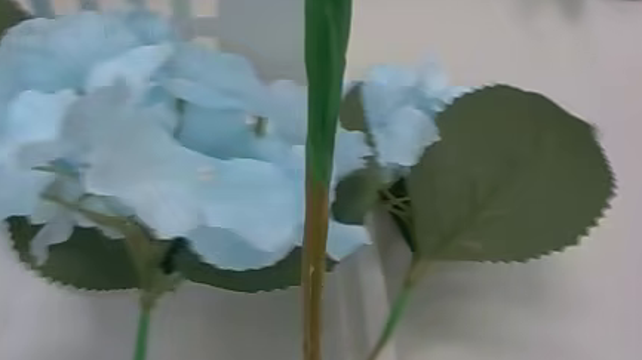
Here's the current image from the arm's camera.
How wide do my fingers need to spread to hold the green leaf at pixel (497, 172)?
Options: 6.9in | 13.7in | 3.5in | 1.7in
3.5in

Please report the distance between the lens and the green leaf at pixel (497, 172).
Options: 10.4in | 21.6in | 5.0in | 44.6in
10.4in

